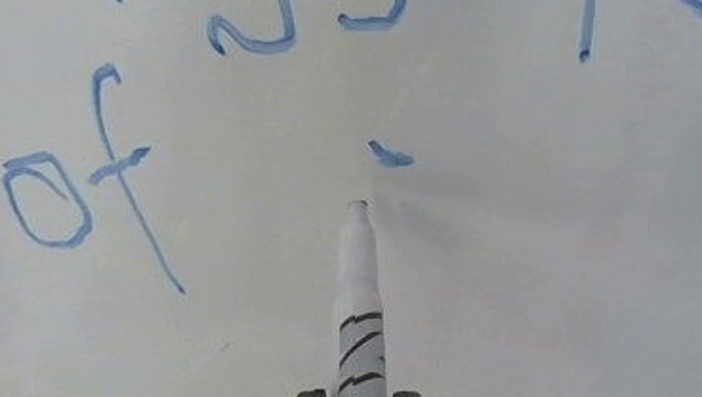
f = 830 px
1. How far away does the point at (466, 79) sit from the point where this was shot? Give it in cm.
~17.5 centimetres
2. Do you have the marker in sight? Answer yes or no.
Yes
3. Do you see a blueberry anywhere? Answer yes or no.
No
